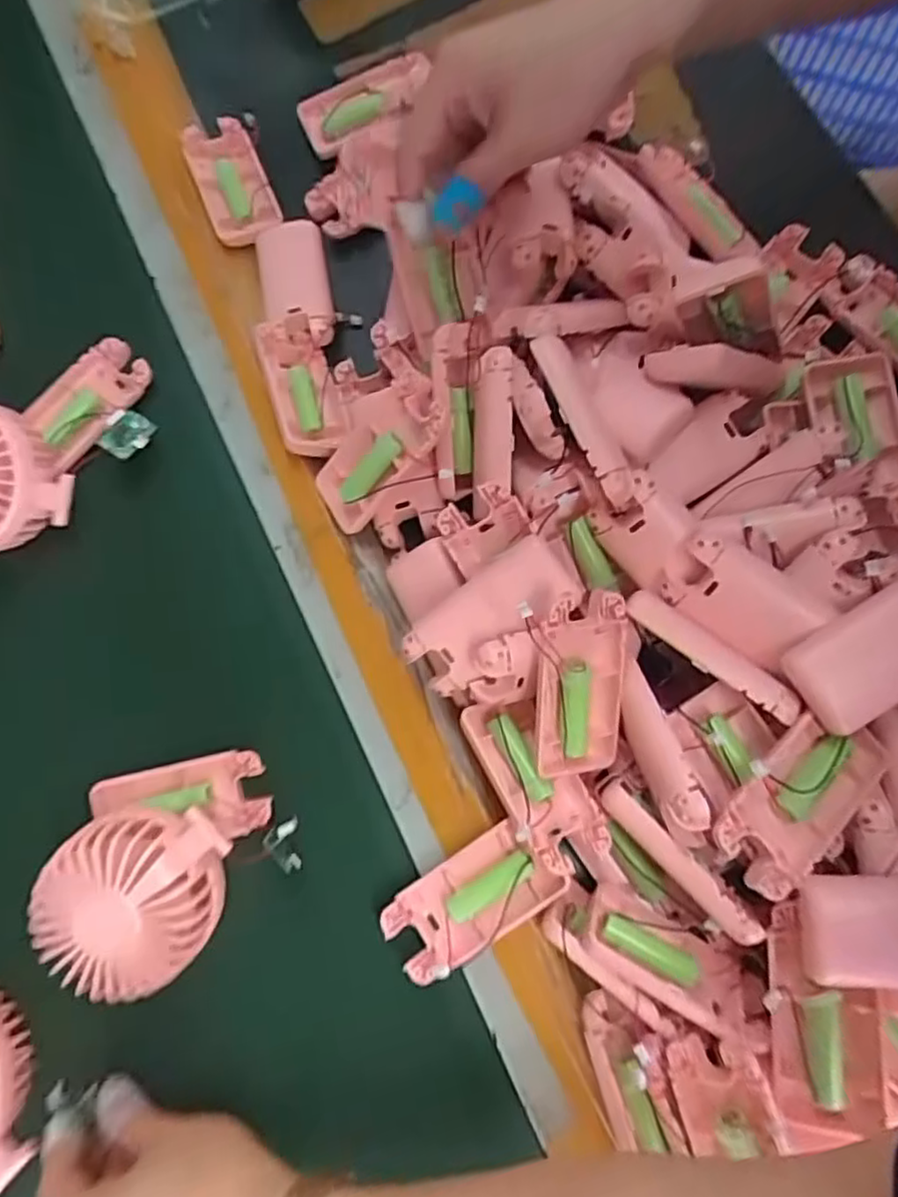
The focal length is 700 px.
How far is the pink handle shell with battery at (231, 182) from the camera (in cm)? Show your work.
Edges: (194, 124), (244, 247)
Physical size ≈ 9.2 cm
Size in pixels = sqrt((244 - 194)^2 + (247 - 124)^2) = 133 px
Depth = focal length * physical size / size in pixels = 700 * 9.2 / 133 = 48.4 cm
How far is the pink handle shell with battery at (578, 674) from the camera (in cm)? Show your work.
Edges: (594, 594), (590, 773)
Physical size ≈ 9.0 cm
Size in pixels = sqrt((594 - 590)^2 + (773 - 594)^2) = 179 px
Depth = focal length * physical size / size in pixels = 700 * 9.0 / 179 = 35.2 cm
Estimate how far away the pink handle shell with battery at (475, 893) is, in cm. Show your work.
Edges: (404, 970), (566, 857)
Physical size ≈ 10.2 cm
Size in pixels = sqrt((566 - 404)^2 + (970 - 857)^2) = 198 px
Depth = focal length * physical size / size in pixels = 700 * 10.2 / 198 = 36.1 cm
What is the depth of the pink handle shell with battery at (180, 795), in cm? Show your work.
Edges: (90, 809), (266, 769)
Physical size ≈ 10.1 cm
Size in pixels = sqrt((266 - 90)^2 + (809 - 769)^2) = 180 px
Depth = focal length * physical size / size in pixels = 700 * 10.1 / 180 = 39.3 cm
